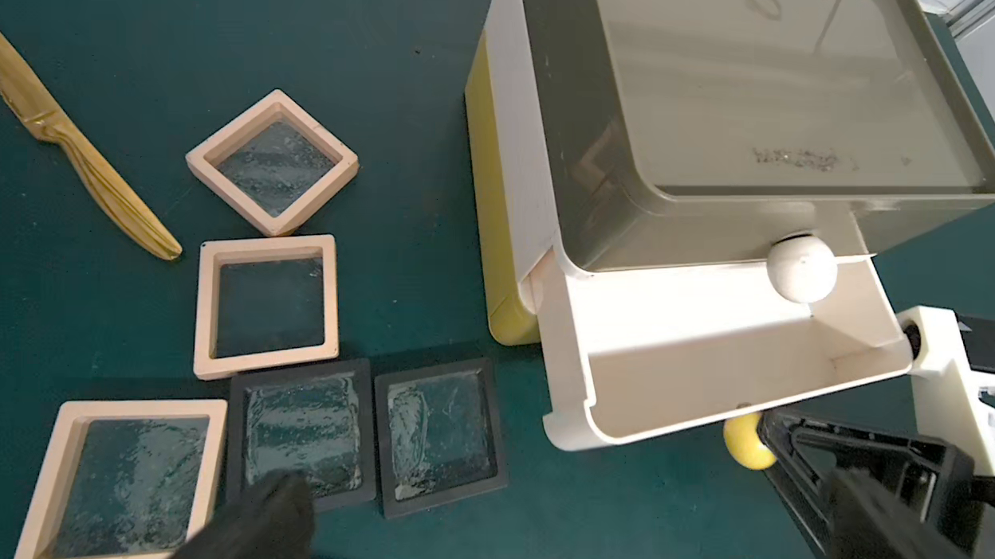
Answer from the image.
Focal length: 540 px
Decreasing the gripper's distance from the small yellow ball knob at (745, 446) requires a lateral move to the right.
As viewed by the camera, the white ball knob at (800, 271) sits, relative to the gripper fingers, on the right.
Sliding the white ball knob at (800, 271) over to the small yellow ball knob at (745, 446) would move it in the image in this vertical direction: down.
